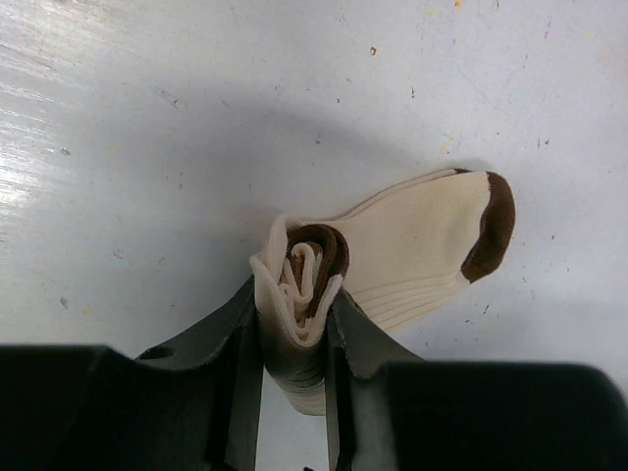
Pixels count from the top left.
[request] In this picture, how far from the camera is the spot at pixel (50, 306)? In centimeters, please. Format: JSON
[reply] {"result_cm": 12.8}
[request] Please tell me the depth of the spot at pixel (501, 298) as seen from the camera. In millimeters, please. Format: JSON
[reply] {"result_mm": 241}
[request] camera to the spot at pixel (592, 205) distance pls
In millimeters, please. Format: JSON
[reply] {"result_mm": 249}
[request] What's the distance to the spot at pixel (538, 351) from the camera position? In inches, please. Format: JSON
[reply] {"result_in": 11.3}
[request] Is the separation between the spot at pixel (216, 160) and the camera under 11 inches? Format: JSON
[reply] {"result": true}
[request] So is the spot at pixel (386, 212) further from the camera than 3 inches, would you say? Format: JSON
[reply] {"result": true}
